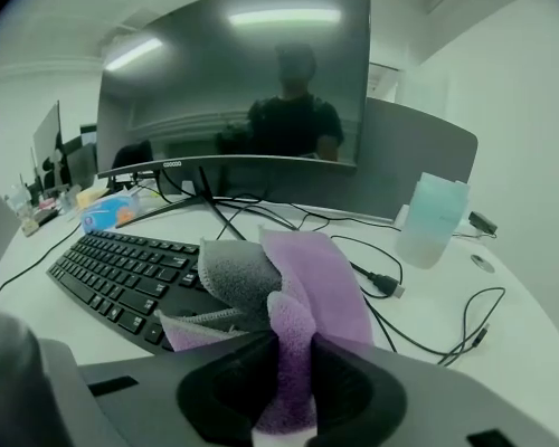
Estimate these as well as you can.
For the surface at 411,155 versus the surface at 423,346, closer to the camera is the surface at 423,346.
In this image, the depth of the surface at 303,127 is roughly 24.3 cm.
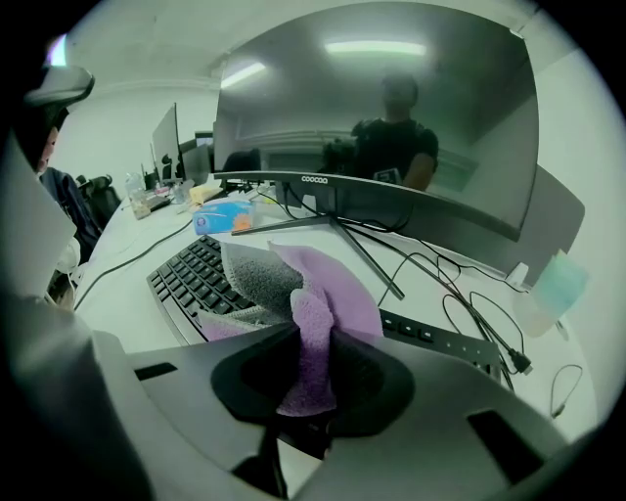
For the keyboard located at 195,278 versus the surface at 292,171, closer to the camera is the keyboard located at 195,278.
In this image, the depth of the surface at 233,208 is roughly 30.0 cm.
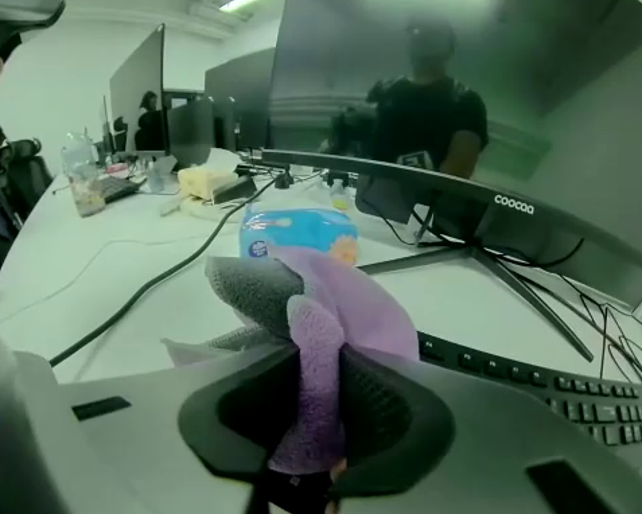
For the cloth located at 314,341 versus the surface at 182,337, closer to the camera is the cloth located at 314,341.
In this image, the depth of the surface at 447,129 is roughly 16.0 cm.
